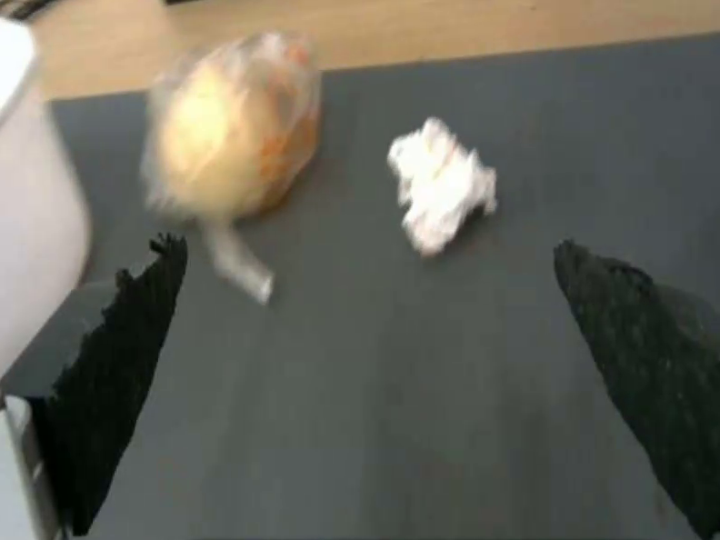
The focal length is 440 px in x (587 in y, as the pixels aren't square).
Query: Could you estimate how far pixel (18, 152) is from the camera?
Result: 0.209 m
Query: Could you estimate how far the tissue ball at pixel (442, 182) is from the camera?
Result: 0.213 m
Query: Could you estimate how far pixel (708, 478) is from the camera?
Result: 0.079 m
